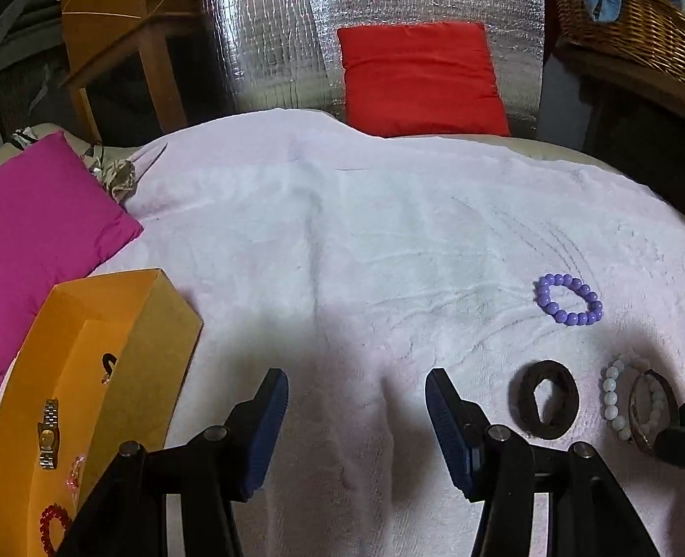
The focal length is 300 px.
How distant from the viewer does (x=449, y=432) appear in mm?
82

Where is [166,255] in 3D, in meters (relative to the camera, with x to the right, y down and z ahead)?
(-0.211, -0.030, 0.319)

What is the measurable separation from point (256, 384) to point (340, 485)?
0.283 feet

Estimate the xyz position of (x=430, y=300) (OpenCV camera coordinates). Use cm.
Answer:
(6.3, 1.6, 21.1)

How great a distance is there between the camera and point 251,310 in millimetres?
235

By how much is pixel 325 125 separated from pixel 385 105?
0.713 ft

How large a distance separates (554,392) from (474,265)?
120mm

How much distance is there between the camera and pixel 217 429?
7.5 centimetres

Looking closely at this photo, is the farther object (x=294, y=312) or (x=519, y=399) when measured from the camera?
(x=294, y=312)

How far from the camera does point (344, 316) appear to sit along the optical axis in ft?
0.70

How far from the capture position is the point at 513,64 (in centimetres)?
62.4

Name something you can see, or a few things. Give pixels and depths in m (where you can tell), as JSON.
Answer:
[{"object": "orange box", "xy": [132, 333], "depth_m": 0.145}, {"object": "magenta cushion", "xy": [33, 239]}, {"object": "red cushion", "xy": [422, 79], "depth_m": 0.597}, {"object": "white bead bracelet", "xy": [612, 400]}, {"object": "purple bead bracelet", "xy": [568, 300]}, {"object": "dark bangle", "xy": [651, 415]}]

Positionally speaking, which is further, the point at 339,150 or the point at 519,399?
the point at 339,150

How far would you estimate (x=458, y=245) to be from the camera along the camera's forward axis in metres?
0.25

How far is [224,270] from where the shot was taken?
0.917 ft

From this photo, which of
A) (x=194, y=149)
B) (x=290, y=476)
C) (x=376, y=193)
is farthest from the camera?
(x=194, y=149)

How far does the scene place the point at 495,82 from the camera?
591mm

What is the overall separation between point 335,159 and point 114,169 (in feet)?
1.38
